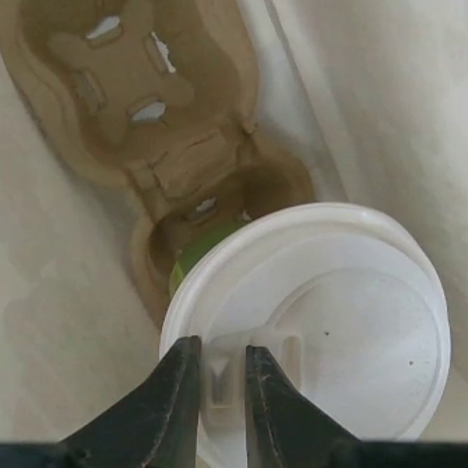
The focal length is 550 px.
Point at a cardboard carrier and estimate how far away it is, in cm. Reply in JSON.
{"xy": [119, 52], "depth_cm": 26.2}
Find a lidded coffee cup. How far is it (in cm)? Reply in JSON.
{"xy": [348, 322], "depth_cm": 15.4}
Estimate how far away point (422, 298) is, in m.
0.155
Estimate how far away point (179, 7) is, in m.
0.247
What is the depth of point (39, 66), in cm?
22.4
